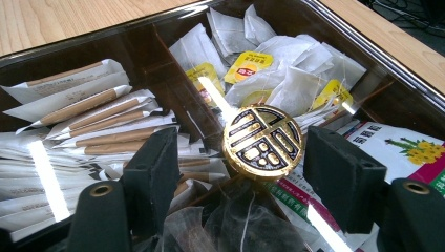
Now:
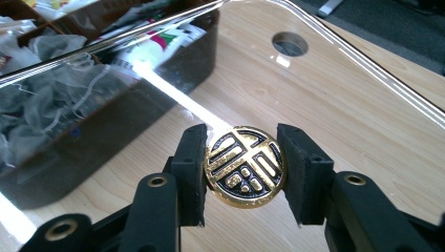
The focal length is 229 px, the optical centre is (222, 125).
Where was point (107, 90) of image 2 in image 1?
out of view
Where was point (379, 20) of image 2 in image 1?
out of view
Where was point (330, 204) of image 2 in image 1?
on the gripper
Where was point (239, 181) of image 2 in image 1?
moved
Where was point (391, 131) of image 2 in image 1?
out of view
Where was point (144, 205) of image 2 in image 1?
on the gripper
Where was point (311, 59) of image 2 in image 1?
out of view
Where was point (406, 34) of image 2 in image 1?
out of view
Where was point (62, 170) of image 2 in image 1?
out of view
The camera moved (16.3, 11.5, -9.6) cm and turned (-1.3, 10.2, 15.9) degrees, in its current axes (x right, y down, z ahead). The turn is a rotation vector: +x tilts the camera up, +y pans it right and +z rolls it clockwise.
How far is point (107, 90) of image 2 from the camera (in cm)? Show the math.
Match in image 1: out of view, so can't triangulate
Depth by eye ≈ 18.0 cm
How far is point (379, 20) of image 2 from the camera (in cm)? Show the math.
Match in image 1: out of view, so can't triangulate
Depth by eye ≈ 146.6 cm
